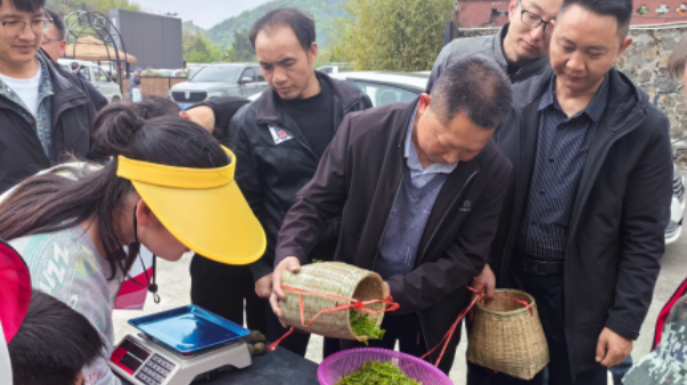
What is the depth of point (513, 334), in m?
1.953
